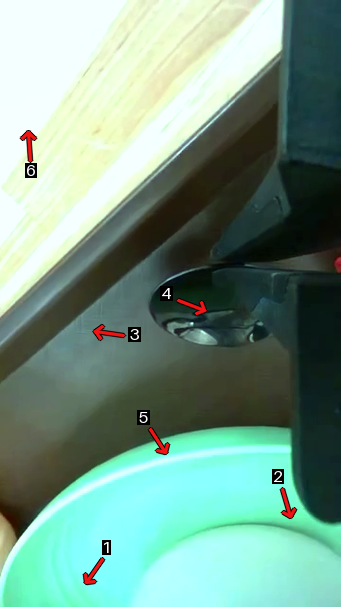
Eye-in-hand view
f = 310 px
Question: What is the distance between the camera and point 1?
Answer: 18.7 cm

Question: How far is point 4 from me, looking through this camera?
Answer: 12.4 cm

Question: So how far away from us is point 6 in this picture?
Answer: 12.0 cm

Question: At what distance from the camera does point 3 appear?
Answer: 14.7 cm

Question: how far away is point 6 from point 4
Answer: 9.9 cm

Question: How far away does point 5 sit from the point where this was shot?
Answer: 12.2 cm

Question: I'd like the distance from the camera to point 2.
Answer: 17.2 cm

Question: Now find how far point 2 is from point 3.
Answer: 15.2 cm

